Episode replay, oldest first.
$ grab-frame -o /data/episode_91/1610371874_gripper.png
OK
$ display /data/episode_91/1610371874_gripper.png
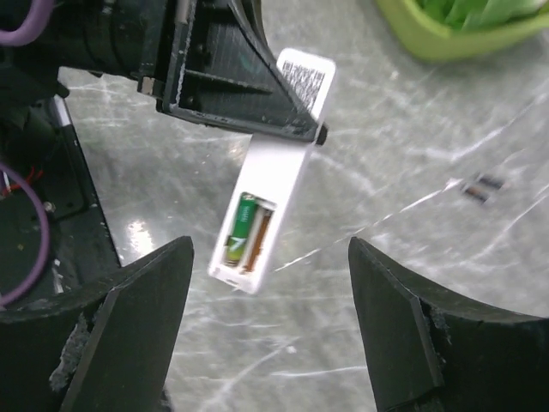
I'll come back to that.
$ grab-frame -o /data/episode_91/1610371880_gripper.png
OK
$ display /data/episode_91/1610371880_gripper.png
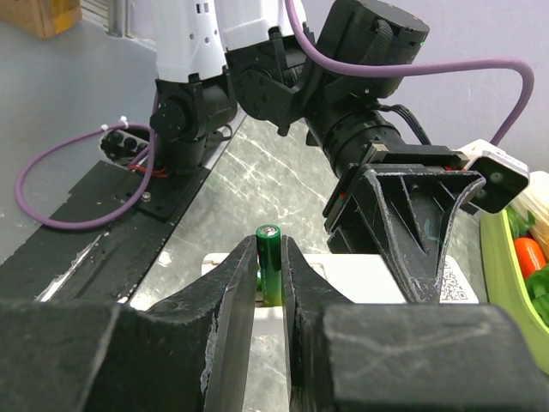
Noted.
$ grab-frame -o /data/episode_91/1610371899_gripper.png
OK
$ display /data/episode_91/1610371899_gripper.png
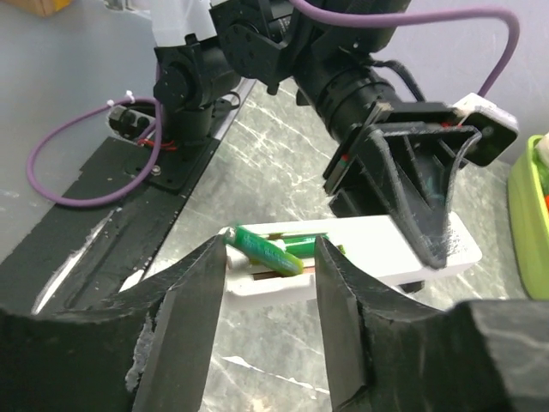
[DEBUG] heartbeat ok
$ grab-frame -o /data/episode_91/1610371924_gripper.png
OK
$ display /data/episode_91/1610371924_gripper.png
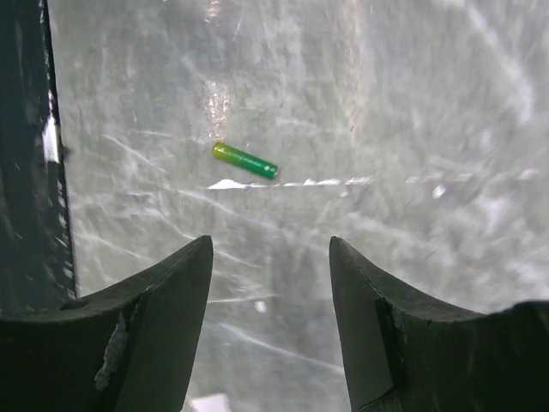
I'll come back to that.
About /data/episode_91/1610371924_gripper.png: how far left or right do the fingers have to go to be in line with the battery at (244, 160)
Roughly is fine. 2 centimeters left
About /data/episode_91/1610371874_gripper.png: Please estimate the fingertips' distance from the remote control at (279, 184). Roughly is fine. ~6 centimeters
